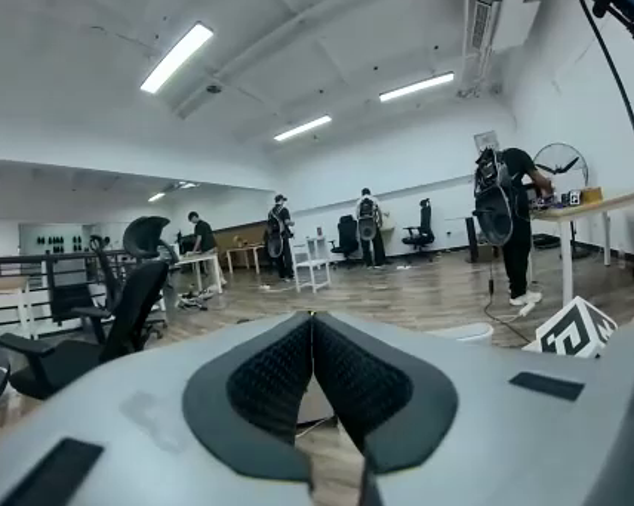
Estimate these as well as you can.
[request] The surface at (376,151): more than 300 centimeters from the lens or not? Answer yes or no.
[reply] Yes
